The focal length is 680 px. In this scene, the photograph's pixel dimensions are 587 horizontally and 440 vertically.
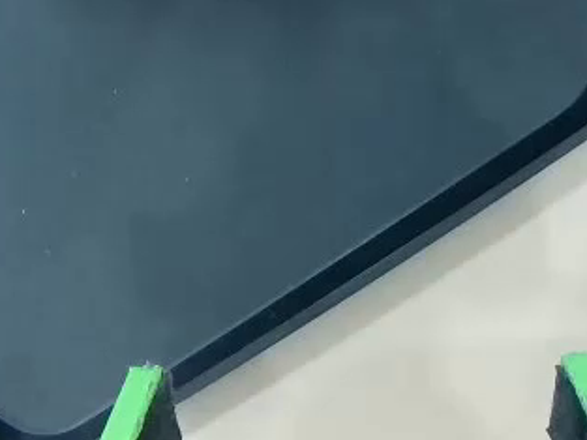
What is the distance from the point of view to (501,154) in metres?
0.24

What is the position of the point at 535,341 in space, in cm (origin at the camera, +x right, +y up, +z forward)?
(8.9, -4.6, 24.0)

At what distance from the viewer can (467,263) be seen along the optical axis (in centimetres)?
24.7

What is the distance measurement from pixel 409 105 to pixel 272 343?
104 mm

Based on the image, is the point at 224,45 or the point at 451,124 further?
the point at 224,45

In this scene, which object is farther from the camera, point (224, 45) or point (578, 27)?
point (224, 45)

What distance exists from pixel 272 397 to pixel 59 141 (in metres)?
0.14

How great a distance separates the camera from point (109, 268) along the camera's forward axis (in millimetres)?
275

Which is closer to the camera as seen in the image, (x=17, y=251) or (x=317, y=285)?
(x=317, y=285)

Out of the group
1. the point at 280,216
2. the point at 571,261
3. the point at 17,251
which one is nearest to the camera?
the point at 571,261

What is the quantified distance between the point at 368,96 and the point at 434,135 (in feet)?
0.10

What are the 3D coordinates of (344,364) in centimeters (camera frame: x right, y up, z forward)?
(1.9, -5.5, 25.4)

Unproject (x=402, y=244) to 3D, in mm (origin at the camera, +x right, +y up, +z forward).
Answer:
(39, -9, 240)

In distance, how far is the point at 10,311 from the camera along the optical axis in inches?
11.19

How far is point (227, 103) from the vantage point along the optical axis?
270 millimetres

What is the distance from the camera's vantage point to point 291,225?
26.0 centimetres

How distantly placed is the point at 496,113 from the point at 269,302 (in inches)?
4.45

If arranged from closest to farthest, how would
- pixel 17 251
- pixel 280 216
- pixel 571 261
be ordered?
pixel 571 261 → pixel 280 216 → pixel 17 251

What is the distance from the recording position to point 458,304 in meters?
0.25

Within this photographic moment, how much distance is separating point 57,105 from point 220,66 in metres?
0.08

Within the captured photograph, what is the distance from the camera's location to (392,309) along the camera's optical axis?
25.2cm

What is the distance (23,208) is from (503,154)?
0.20m

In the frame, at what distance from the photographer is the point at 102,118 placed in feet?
0.92
